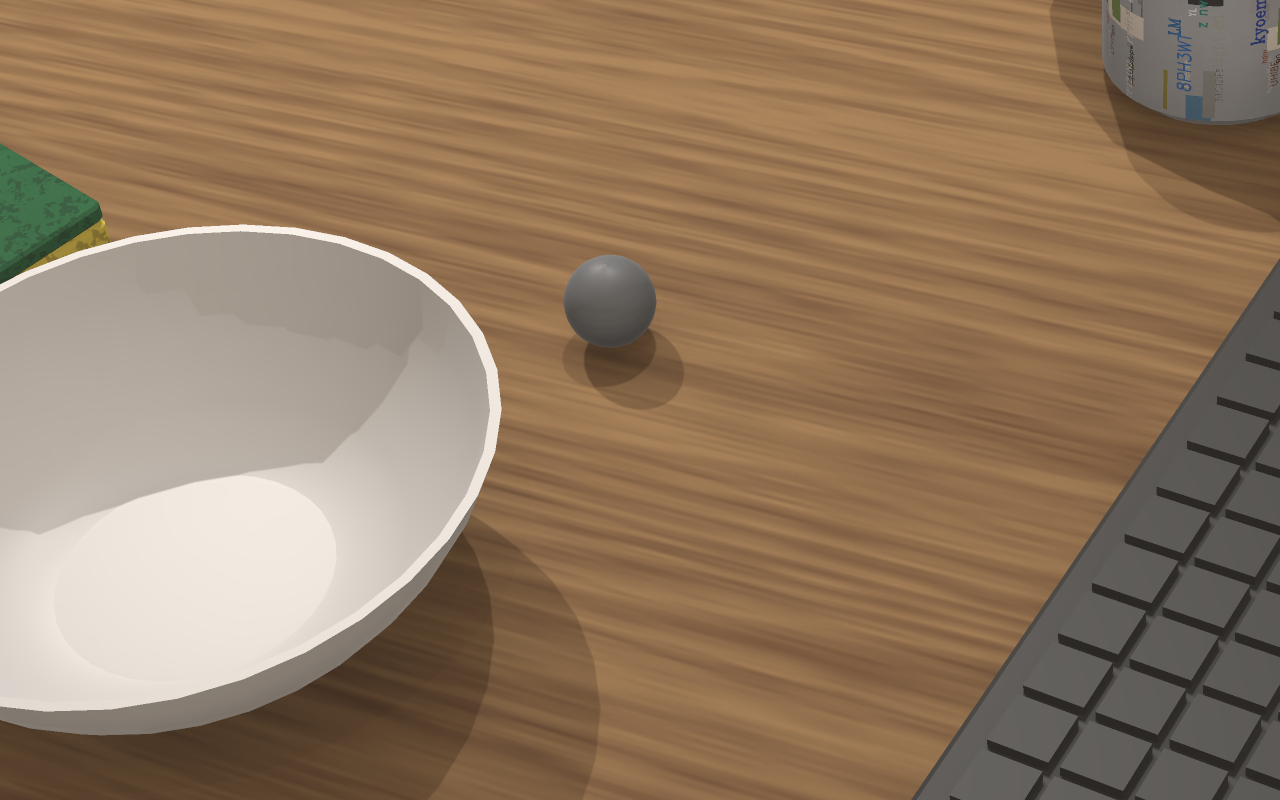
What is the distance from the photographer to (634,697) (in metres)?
0.699

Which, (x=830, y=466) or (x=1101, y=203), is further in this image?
(x=1101, y=203)

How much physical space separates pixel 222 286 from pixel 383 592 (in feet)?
0.503

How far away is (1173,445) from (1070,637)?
2.99 inches

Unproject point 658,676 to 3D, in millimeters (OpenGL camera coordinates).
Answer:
(5, -71, -703)

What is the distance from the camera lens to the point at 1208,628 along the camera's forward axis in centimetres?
67.3

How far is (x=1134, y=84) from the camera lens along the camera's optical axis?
2.770 feet

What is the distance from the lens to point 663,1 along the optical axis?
93.0cm

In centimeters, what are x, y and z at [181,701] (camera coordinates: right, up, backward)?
(-10.8, -7.1, -64.8)

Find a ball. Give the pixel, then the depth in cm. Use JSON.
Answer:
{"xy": [609, 301], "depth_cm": 78.2}

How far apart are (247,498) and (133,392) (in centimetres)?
4.9

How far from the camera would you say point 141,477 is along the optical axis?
77.6 cm

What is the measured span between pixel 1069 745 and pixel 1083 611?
0.134 ft

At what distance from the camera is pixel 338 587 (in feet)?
2.409

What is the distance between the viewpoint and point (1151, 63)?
833 mm

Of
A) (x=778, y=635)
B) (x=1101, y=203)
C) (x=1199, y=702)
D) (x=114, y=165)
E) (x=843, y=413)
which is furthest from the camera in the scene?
(x=114, y=165)

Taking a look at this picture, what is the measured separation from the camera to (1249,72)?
0.823 metres

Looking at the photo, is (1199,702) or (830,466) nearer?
(1199,702)
